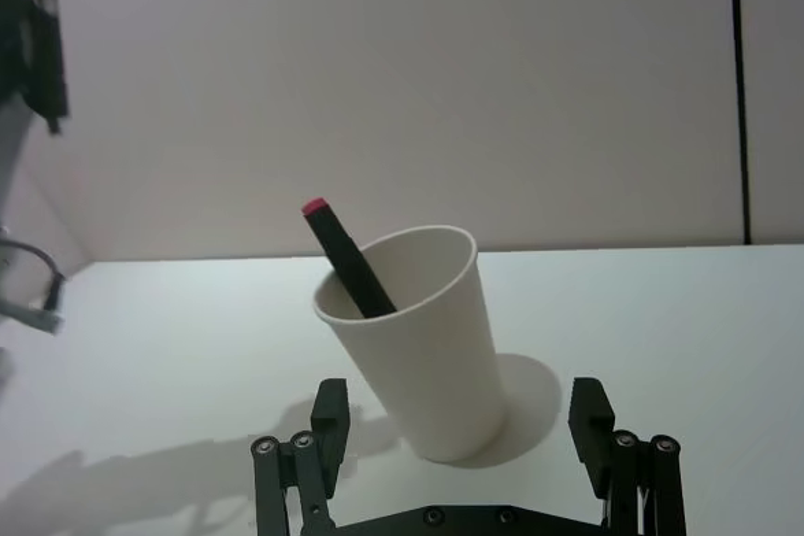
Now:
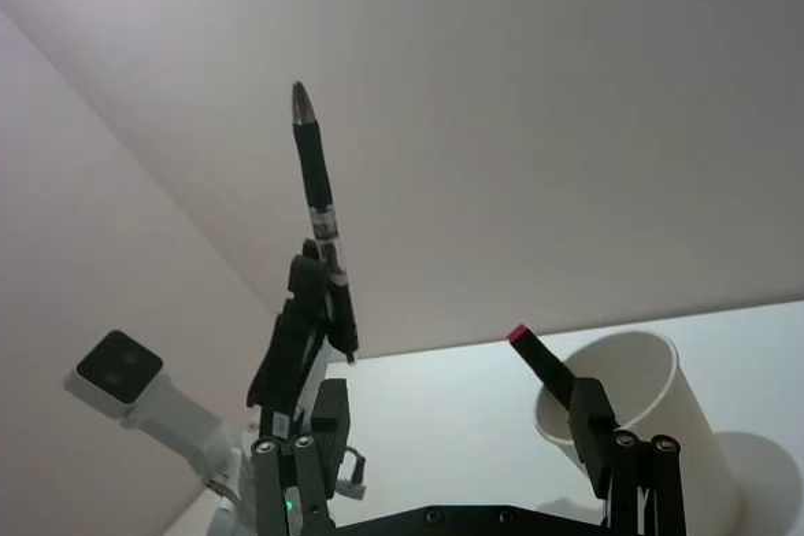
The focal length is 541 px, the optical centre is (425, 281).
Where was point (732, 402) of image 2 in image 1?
[515, 327]
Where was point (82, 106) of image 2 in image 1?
out of view
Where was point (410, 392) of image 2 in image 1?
[192, 299]
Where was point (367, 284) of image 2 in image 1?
[162, 171]
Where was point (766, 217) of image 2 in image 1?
[578, 158]
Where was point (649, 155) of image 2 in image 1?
[488, 70]
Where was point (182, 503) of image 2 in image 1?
out of view
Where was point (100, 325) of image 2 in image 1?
out of view
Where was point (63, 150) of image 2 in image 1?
out of view
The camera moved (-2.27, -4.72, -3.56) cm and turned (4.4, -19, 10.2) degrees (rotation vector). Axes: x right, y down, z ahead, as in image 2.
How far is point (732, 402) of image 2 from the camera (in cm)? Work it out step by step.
Match in image 1: (515, 327)
Lens distortion: small
Corrected for the turn = (515, 327) rotated by (-4.4, 19, -10.2) degrees = (731, 341)
Disparity in y = 341 - 402 = -61 px
Pixels from centre = 341 - 281 = 60 px
Depth = (focal length * move down - pixels from centre * move ahead) / disparity = (541 * (-4.72) - 60 * (-3.56)) / (-61) = (-2553.52 - (-213.6)) / (-61) = -2339.92 / (-61) = 38.4 cm
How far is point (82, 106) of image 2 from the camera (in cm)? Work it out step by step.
Match in image 1: out of view, so can't triangulate
Depth ≈ 90.5 cm
